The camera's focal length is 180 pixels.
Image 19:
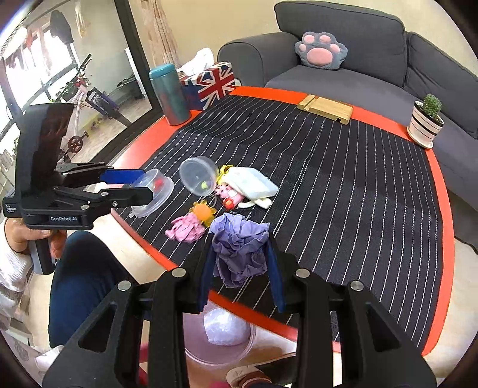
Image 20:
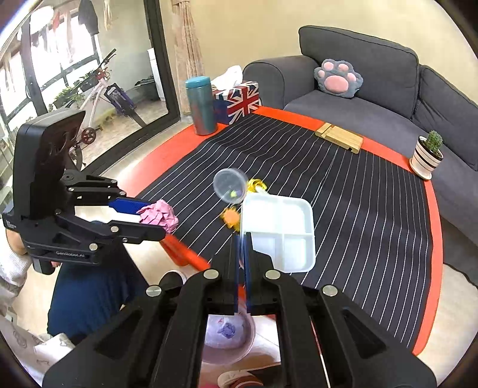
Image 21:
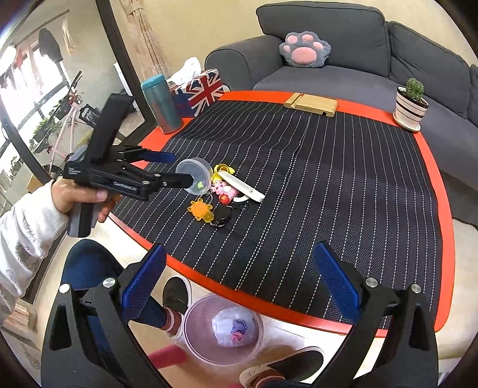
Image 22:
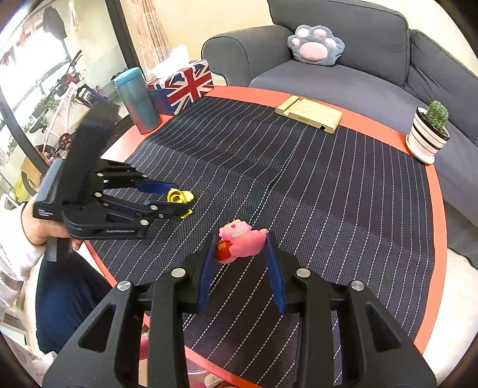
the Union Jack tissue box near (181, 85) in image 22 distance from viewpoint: 37.9cm
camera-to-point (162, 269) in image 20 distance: 70.6cm
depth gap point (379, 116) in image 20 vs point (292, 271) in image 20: 51.0cm
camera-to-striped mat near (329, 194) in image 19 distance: 24.1cm
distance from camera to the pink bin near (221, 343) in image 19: 45.2cm
